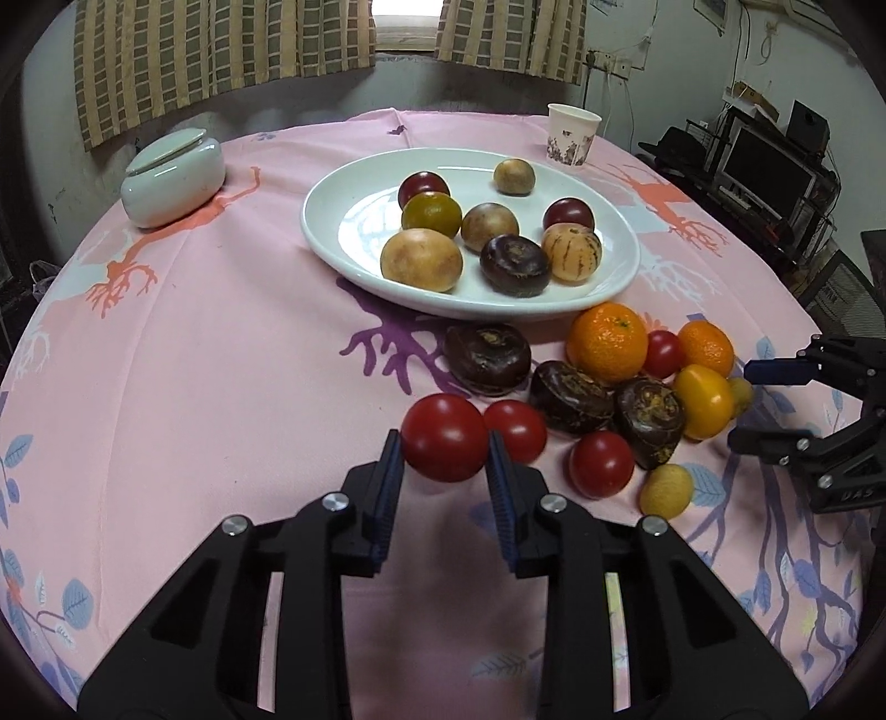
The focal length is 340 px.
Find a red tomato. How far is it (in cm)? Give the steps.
Pixel: (444, 433)
Opposite edges: (444, 394), (444, 481)
Size in pixels = 481 - 394 = 87 px
Real size ≈ 2.9 cm
Distance = focal length · real size / size in pixels = 340 · 2.9 / 87 = 11.3 cm
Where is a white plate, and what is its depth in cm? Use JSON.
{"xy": [352, 211], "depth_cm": 25.2}
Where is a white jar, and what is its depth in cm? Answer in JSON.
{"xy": [176, 173], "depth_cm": 23.4}
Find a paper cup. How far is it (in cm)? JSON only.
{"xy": [570, 130], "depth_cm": 34.0}
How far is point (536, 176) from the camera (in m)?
0.31
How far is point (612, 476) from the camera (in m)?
0.12
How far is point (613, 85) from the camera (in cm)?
85.2
